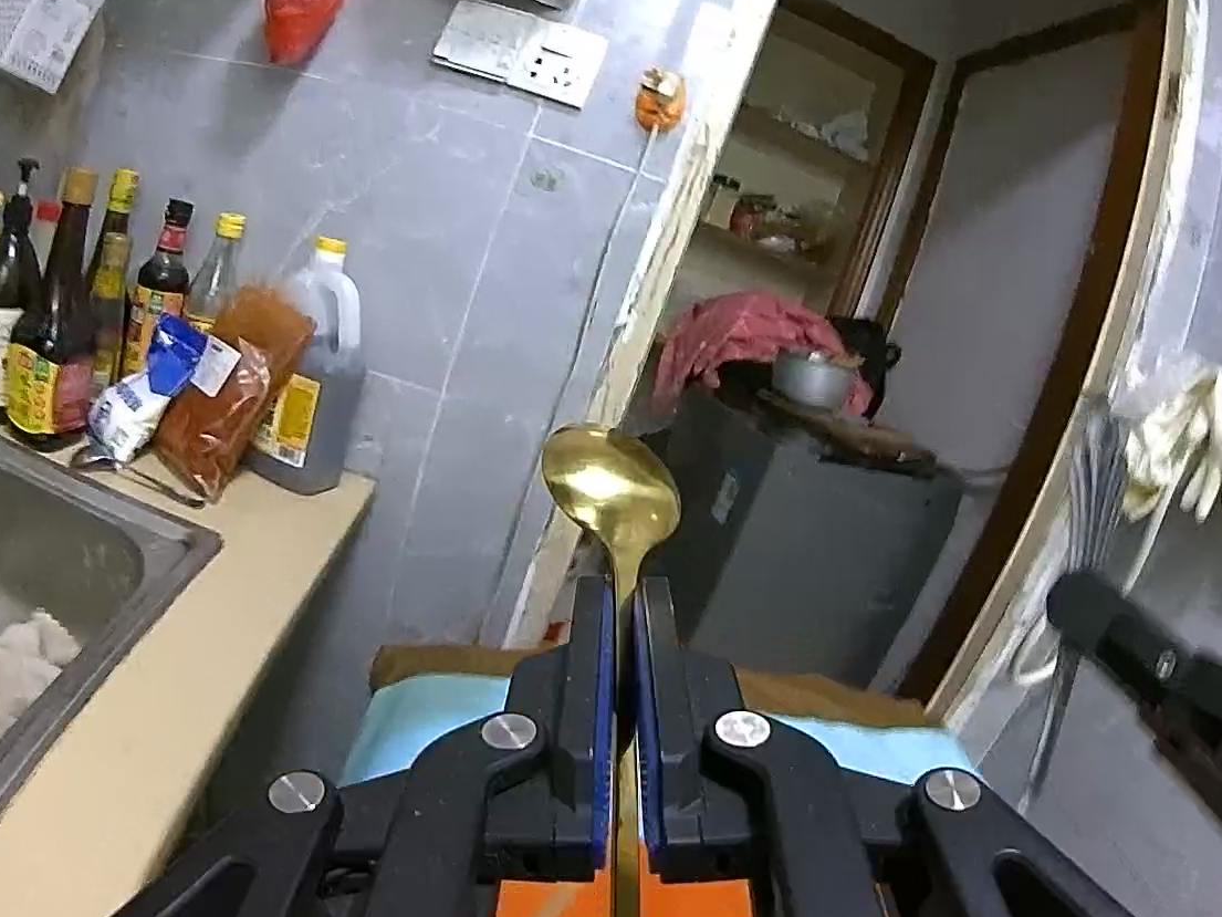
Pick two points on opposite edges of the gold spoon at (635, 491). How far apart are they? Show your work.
True size ≈ 2.1 cm
Endpoints: (580, 525), (667, 472)
Apparent size = √((667 - 580)² + (525 - 472)²) = 102 px
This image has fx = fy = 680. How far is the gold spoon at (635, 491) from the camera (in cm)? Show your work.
Distance = focal length × true size / apparent size = 680 × 2.1 / 102 = 14.0 cm
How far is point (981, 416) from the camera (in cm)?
137.2
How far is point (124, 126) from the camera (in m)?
0.597
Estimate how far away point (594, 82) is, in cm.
66.0
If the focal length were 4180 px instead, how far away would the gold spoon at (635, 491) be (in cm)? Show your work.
Distance = focal length × true size / apparent size = 4180 × 2.1 / 102 = 86.1 cm
